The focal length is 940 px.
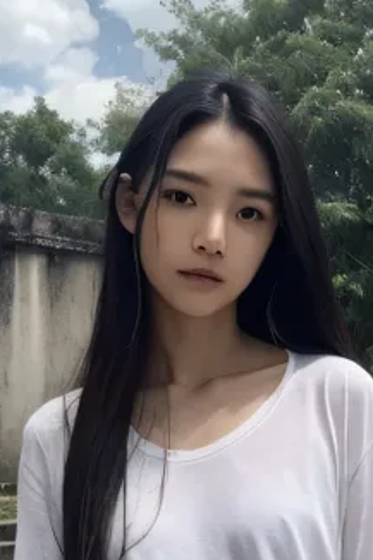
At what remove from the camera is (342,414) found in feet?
3.64

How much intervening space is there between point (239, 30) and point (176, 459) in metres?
9.92

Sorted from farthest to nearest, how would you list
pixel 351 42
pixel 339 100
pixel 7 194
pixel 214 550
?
1. pixel 7 194
2. pixel 351 42
3. pixel 339 100
4. pixel 214 550

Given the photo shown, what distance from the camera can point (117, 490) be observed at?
1097 mm

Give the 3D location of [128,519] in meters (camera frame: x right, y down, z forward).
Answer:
(-0.07, 0.28, 1.07)

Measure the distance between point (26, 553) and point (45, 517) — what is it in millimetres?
50

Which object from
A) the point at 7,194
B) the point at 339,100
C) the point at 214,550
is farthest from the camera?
the point at 7,194

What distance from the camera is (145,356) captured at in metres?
1.26

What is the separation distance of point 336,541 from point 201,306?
0.33 metres

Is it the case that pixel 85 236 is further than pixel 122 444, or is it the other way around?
pixel 85 236

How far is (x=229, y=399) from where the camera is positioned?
1175 millimetres

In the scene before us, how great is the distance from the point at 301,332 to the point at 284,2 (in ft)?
31.1

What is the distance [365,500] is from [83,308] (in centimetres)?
739

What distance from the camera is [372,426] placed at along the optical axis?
1.11 metres

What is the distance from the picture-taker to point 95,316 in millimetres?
1308

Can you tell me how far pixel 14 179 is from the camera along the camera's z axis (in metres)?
20.2

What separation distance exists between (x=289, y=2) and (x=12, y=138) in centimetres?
1141

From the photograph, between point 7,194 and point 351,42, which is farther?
point 7,194

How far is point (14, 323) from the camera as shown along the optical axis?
7927 millimetres

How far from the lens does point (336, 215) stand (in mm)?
7535

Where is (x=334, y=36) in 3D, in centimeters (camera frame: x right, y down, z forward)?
(145, -237, 940)

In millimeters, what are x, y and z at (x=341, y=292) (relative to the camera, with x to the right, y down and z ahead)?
(1235, 105, 7512)
